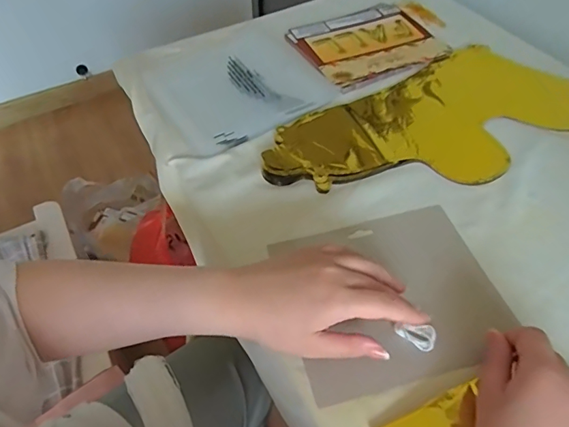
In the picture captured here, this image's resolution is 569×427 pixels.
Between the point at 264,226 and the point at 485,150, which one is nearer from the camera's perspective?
the point at 264,226

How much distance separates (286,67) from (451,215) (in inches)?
12.60

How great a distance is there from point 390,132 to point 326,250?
24.1 centimetres

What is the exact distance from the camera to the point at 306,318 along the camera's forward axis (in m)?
0.35

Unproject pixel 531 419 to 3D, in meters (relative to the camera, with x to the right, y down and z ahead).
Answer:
(0.160, 0.133, 0.299)

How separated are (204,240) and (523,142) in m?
0.39

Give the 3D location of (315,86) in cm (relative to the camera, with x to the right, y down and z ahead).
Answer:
(4.2, -17.4, 61.8)

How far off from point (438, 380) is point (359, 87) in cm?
39.5

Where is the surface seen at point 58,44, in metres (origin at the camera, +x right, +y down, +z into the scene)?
(-0.871, -0.651, 1.717)

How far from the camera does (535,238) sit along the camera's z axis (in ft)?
1.50

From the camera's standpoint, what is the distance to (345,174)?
0.52 meters

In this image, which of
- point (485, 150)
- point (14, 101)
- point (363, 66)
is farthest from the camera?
point (14, 101)

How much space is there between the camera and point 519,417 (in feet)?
1.00

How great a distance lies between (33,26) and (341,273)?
1.72 meters

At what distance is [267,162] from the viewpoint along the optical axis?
517 mm

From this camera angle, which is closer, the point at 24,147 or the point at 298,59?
the point at 298,59

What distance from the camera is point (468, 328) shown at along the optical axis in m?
0.41

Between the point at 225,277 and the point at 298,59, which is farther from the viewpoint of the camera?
the point at 298,59

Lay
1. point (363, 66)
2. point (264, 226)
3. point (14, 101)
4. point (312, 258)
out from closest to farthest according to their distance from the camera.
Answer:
1. point (312, 258)
2. point (264, 226)
3. point (363, 66)
4. point (14, 101)

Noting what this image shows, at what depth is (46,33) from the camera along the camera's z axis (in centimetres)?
165.2

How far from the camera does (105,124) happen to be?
6.167ft

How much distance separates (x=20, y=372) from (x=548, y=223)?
1.671 ft

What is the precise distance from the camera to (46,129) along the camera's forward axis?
1.82 m
